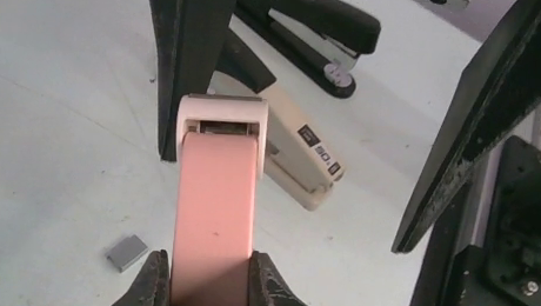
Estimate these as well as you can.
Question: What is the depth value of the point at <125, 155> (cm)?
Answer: 34.2 cm.

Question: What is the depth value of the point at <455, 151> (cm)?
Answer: 15.4 cm.

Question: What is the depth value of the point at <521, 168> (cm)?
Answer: 49.8 cm.

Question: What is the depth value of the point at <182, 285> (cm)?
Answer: 13.1 cm.

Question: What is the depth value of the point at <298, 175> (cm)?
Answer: 37.3 cm.

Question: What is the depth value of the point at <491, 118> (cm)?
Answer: 14.6 cm.

